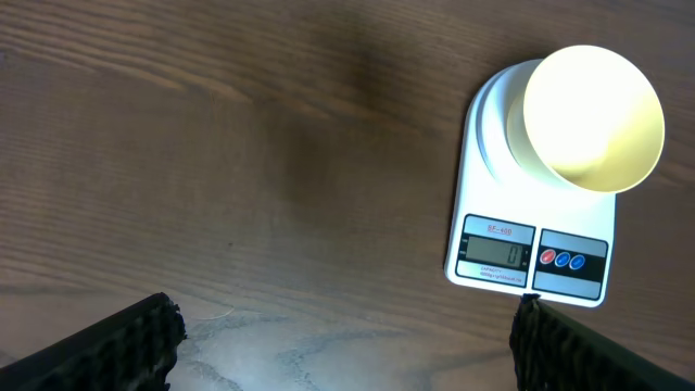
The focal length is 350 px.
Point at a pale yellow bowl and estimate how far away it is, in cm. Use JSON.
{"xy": [584, 118], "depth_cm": 30.9}
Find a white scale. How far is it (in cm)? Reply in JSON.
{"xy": [532, 228], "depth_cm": 31.2}
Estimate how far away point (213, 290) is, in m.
0.292
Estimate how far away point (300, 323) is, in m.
0.297
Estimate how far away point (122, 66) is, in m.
0.310
